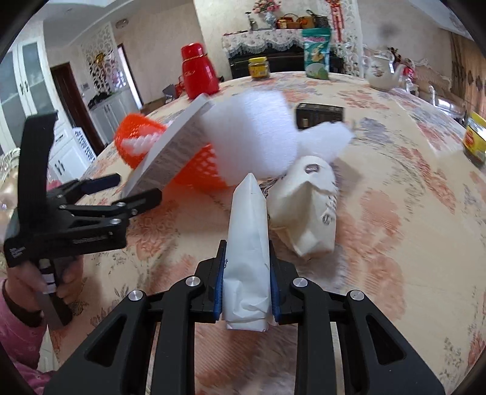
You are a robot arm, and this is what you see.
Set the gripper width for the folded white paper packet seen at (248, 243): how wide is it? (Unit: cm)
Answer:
2.2 centimetres
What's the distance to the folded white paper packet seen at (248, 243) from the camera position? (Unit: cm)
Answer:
9.4 centimetres
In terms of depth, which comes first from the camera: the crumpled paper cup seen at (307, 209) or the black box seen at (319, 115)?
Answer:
The crumpled paper cup
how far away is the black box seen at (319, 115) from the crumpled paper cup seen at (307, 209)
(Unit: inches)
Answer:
8.8 inches
